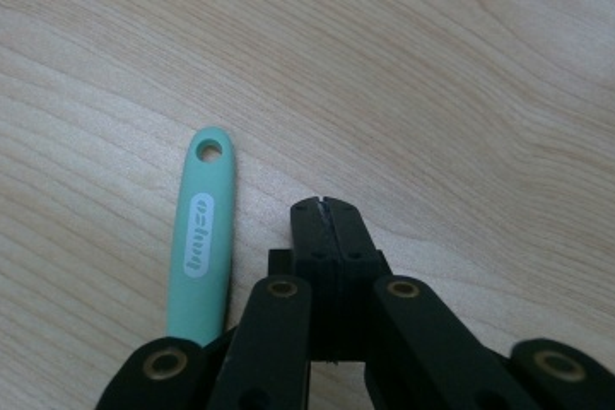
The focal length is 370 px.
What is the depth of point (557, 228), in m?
0.120
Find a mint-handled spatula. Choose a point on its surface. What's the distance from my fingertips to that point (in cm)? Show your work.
Where the fingertips would meet: at (319, 226), depth: about 11.2 cm
Mint-handled spatula: at (204, 234), depth: about 10.7 cm
Ahead = object depth - fingertip depth = 10.7 - 11.2 = -0.5 cm
Right of the fingertips: about -3.3 cm
Down from the fingertips: about 0.2 cm
Distance = sqrt(ahead^2 + right^2 + down^2) = sqrt((-0.5)^2 + (-3.3)^2 + 0.2^2) = 3.3 cm
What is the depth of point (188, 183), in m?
0.111
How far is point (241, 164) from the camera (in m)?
0.121
